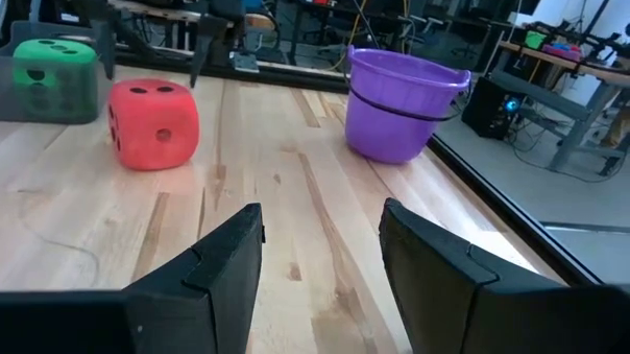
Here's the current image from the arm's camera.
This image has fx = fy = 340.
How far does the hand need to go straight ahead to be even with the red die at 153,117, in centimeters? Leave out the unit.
24.3
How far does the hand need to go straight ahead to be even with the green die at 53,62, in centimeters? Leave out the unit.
30.5
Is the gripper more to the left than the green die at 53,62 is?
no
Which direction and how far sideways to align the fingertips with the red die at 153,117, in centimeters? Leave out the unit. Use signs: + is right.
-15.3
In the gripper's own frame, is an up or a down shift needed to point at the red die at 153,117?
down
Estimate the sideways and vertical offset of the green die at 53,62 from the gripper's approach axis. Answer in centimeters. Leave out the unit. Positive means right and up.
-28.6, 2.8
